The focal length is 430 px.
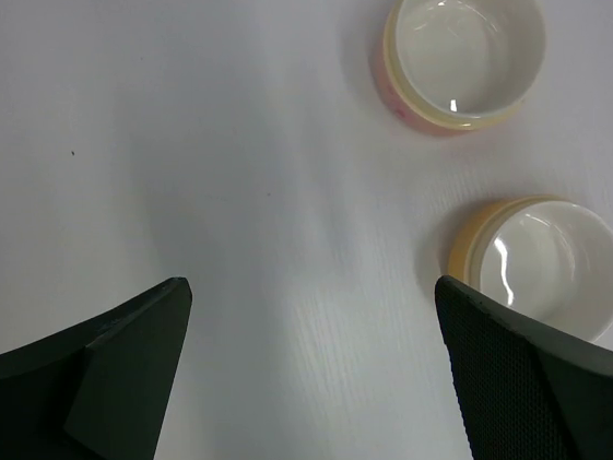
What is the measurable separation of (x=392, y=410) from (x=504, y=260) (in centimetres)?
15.0

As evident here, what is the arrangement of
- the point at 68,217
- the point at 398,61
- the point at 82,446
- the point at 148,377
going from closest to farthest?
1. the point at 82,446
2. the point at 148,377
3. the point at 398,61
4. the point at 68,217

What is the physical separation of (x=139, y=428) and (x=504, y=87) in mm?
325

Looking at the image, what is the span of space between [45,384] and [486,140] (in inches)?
13.64

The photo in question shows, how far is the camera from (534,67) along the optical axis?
29.6cm

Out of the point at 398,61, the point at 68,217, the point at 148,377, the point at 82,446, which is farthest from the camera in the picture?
the point at 68,217

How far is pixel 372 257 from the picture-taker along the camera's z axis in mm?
340

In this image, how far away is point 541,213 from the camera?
0.323 m

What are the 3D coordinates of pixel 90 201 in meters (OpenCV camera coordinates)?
(-0.166, -0.022, 0.326)

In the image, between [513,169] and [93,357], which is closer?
[93,357]

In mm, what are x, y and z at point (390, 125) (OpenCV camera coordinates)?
(67, -83, 339)

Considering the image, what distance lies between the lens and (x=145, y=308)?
11.3cm

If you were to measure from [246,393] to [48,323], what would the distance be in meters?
0.162

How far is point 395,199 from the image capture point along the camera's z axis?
1.117 feet

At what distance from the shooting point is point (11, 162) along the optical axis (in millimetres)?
321

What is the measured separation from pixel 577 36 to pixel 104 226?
41.0 centimetres

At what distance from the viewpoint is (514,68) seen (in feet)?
1.041

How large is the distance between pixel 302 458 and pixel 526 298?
0.220m

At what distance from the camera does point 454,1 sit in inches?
12.69

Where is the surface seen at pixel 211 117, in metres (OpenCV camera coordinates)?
(-0.074, -0.087, 0.330)

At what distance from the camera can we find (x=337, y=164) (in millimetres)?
337

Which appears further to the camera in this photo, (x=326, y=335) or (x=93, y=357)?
(x=326, y=335)

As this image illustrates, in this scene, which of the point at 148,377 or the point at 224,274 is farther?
the point at 224,274
